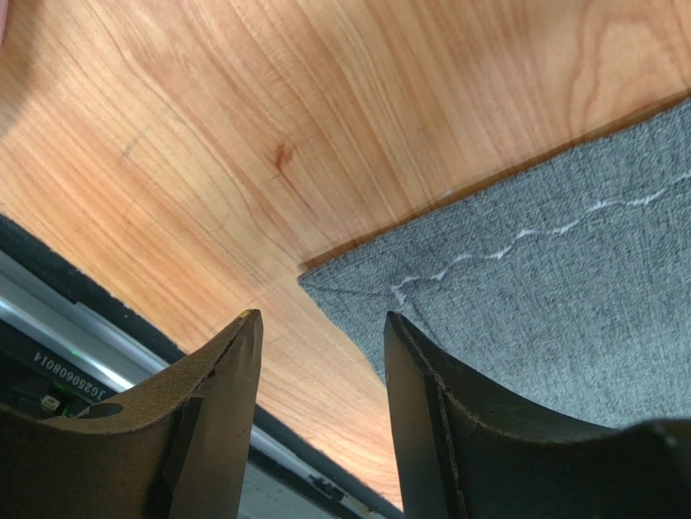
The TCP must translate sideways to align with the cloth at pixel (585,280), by 3.3 in right.
